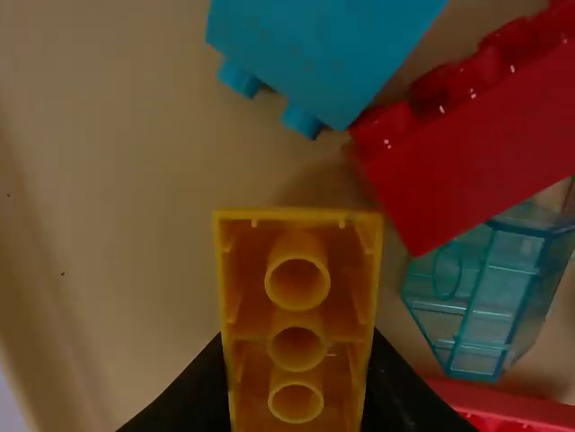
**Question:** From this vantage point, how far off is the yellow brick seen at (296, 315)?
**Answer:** 2.9 inches.

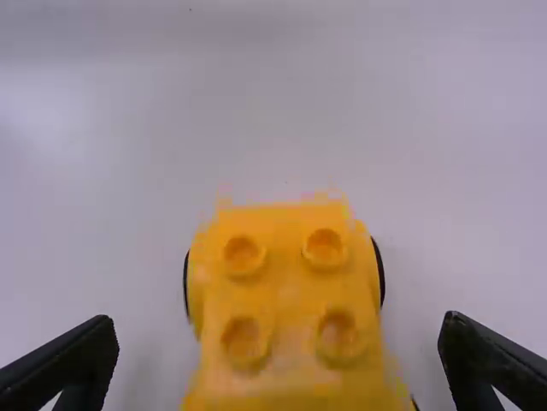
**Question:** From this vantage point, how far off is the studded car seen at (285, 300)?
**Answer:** 2.8 inches.

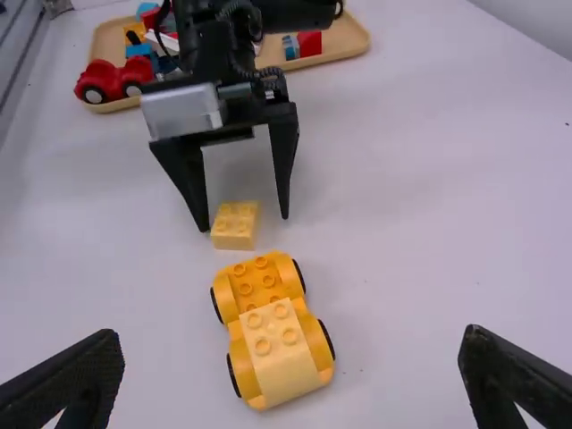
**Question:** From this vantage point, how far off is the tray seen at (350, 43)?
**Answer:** 18.6 inches.

